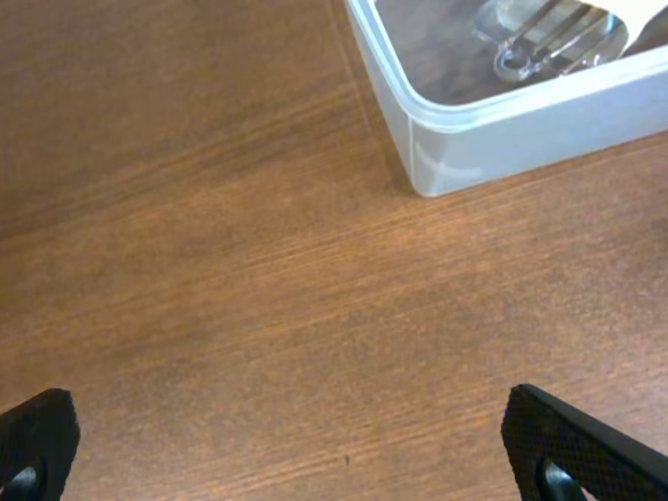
> Which is closest to the camera between pixel 472,260 and pixel 80,25?
pixel 472,260
> Which one is closer up, pixel 521,157 or pixel 529,404?
pixel 529,404
> Which one is deeper in the image, pixel 178,85 or pixel 4,462?
pixel 178,85
> In this picture, how far from the camera is pixel 464,29 in centimetres? Just the number.
28.0
